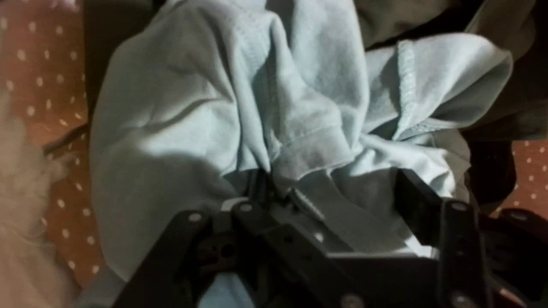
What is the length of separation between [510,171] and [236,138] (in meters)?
0.266

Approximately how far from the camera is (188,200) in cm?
13.8

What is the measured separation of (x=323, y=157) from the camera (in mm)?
143

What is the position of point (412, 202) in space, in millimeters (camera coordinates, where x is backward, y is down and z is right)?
(-145, 22, 63)

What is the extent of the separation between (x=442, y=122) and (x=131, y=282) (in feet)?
0.561

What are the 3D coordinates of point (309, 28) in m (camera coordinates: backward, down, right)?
(-0.145, -0.059, 0.016)

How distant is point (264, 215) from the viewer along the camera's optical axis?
0.382 ft

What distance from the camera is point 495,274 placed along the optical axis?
0.116 m

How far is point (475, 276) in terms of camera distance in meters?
0.076

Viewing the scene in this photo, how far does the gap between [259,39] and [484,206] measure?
0.879 feet

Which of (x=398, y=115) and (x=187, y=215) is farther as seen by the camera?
(x=398, y=115)

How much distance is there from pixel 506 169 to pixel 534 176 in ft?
0.066

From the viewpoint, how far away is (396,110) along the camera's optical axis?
163 millimetres

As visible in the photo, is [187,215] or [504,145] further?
[504,145]

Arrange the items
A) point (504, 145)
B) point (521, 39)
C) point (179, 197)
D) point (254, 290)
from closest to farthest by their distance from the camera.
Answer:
point (254, 290) < point (179, 197) < point (521, 39) < point (504, 145)

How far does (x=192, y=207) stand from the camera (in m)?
0.137

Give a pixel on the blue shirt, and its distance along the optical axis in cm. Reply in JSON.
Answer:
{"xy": [171, 99], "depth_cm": 14.3}

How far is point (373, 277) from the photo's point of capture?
0.087 meters
